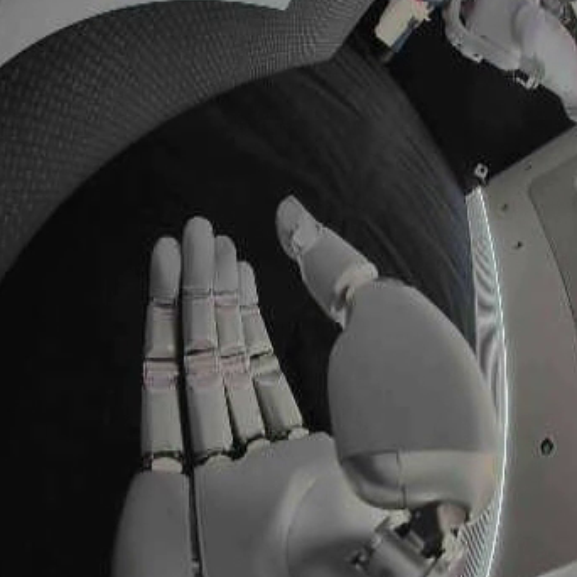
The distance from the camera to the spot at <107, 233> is 0.47 metres.
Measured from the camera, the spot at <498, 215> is 1.81 metres away.
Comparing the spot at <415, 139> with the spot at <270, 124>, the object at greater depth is the spot at <415, 139>.
